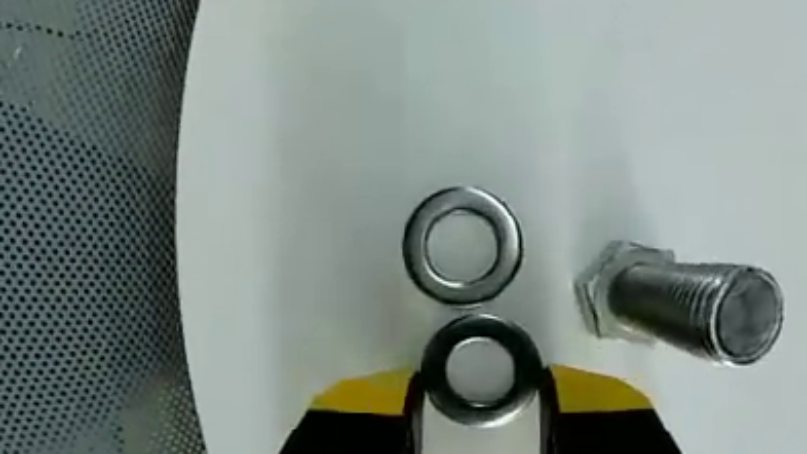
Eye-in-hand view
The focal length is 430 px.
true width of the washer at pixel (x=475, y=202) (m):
0.036
